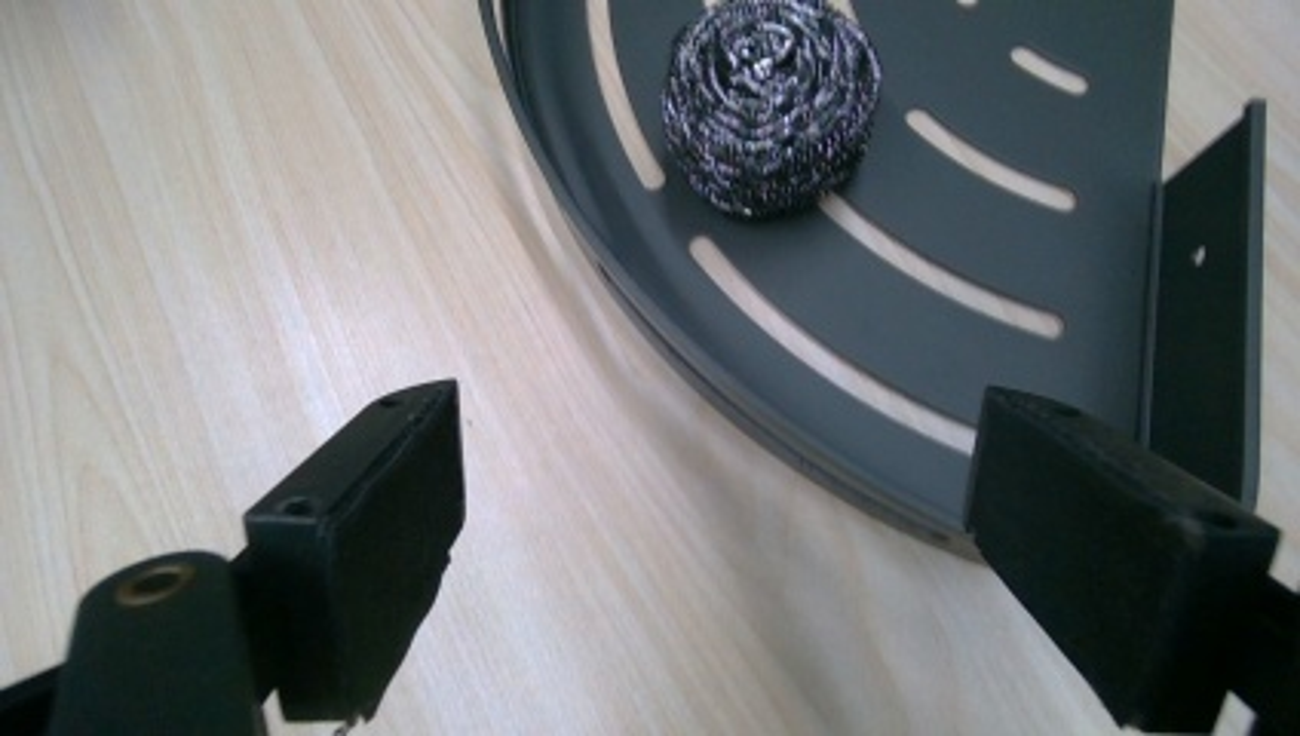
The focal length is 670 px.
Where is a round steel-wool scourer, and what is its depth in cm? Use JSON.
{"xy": [774, 69], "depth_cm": 16.9}
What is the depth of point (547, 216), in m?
0.210
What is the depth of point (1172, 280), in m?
0.178
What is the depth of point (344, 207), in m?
0.217
